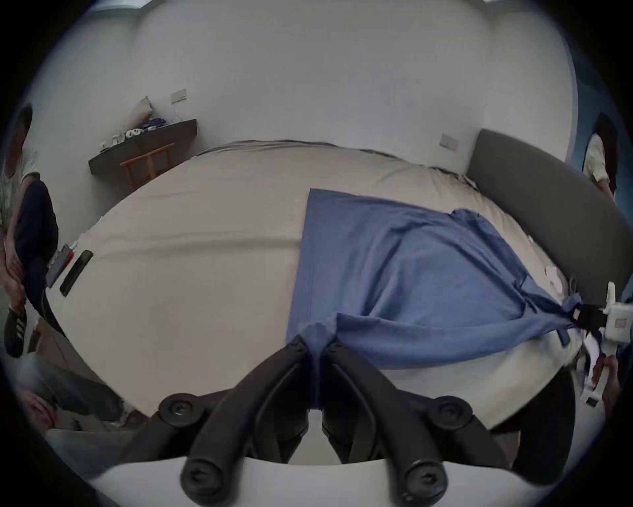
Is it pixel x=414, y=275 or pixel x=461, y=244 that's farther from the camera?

Pixel x=461, y=244, by depth.

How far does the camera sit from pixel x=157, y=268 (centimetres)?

Depth: 25.7 centimeters.

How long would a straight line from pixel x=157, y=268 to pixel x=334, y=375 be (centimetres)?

Just about 34.6 centimeters.

